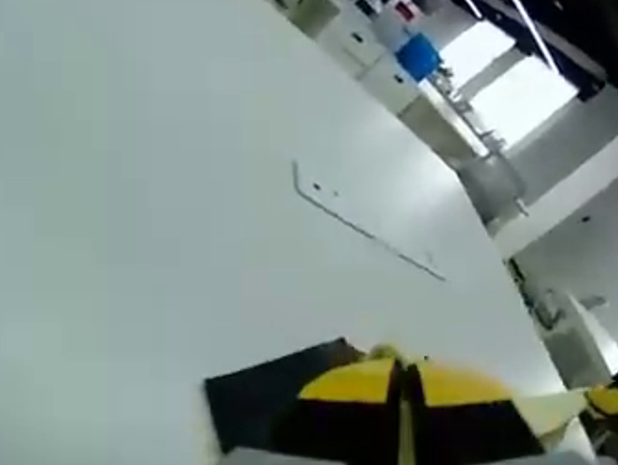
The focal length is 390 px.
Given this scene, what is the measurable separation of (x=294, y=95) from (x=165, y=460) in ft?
1.730

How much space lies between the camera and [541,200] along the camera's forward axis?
3.780 meters

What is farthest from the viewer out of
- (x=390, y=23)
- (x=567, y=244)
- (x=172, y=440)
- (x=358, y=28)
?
(x=567, y=244)

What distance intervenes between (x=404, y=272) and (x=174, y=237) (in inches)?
12.48

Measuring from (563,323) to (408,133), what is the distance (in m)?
2.015

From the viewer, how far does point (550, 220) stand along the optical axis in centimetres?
403.0

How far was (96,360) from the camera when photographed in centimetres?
16.7

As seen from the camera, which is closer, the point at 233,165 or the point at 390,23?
the point at 233,165

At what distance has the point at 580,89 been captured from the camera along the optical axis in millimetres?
4343

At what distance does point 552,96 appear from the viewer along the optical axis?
4752 mm

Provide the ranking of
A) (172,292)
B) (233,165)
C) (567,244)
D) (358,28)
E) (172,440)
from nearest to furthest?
(172,440) → (172,292) → (233,165) → (358,28) → (567,244)

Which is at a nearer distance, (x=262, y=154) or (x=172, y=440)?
(x=172, y=440)

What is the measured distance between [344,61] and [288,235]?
2127 mm

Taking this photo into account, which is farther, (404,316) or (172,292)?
(404,316)

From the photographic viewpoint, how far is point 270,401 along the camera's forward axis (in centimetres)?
22.3

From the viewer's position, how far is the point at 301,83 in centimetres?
63.4

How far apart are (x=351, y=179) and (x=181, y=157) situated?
28.3 cm

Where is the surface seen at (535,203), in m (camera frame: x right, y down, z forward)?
(2.530, -0.296, 3.821)

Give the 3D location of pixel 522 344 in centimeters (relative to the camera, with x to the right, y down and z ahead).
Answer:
(41.0, 23.3, 66.3)

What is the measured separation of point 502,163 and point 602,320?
8.923ft

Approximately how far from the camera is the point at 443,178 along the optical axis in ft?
3.531

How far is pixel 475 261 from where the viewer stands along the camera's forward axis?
30.15 inches

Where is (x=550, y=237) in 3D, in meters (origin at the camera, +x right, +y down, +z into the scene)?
(3.253, 0.114, 4.550)
